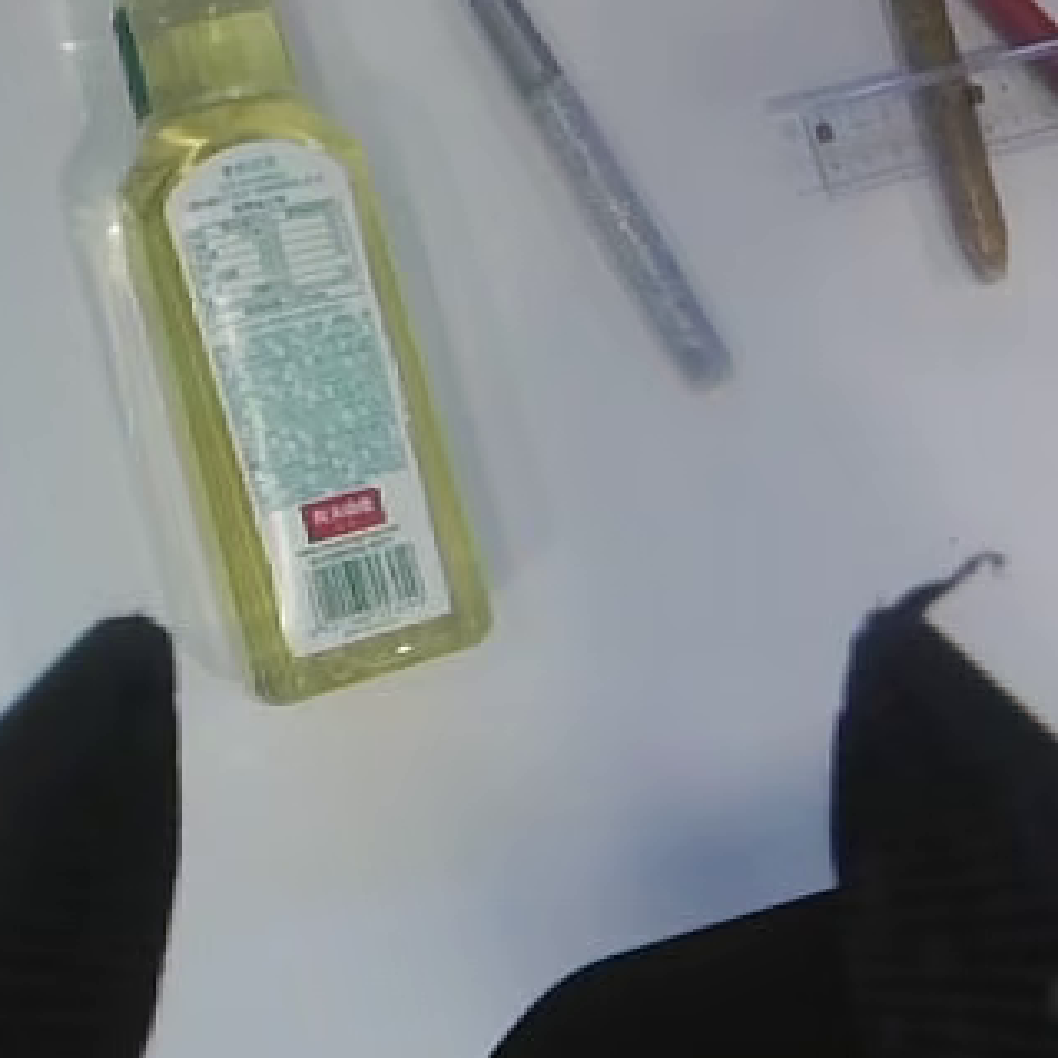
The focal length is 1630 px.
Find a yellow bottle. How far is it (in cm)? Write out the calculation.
Pixel: (276, 373)
Edges: (142, 313), (385, 246)
Apparent span = √((385 − 142)² + (313 − 246)²) = 252 px
True span ≈ 5.9 cm
Depth = focal length × true span ÷ apparent span = 1630 × 5.9 ÷ 252 = 38.2 cm
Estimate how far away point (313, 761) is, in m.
0.420
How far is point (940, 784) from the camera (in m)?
0.097
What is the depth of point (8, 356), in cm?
42.2
